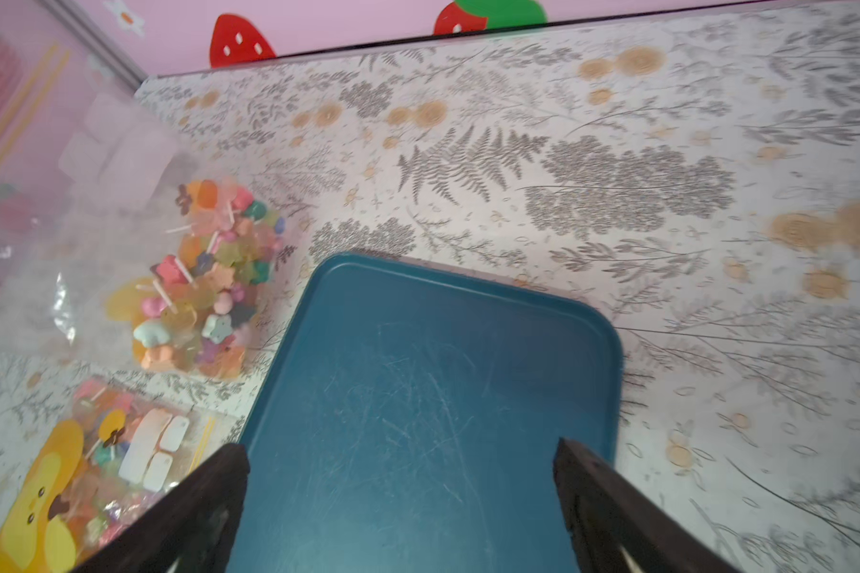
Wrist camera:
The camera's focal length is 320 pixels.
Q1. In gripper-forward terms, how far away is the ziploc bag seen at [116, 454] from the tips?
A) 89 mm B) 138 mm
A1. B)

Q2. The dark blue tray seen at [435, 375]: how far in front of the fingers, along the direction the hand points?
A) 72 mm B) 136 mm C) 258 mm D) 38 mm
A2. B)

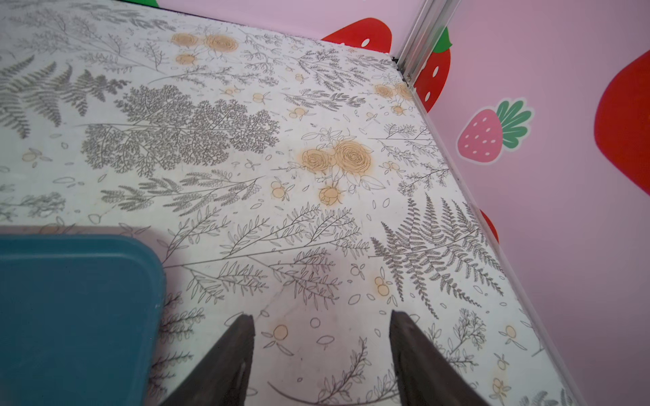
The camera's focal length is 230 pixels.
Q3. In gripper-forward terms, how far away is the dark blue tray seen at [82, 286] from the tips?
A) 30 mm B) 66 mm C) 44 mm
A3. A)

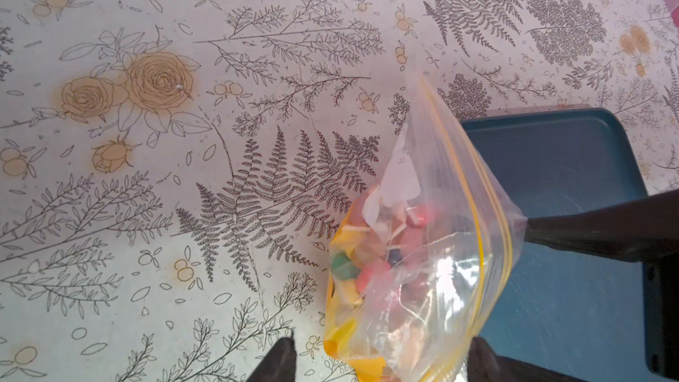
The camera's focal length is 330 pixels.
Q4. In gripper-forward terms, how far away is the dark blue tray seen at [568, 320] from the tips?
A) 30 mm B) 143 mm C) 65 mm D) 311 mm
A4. B)

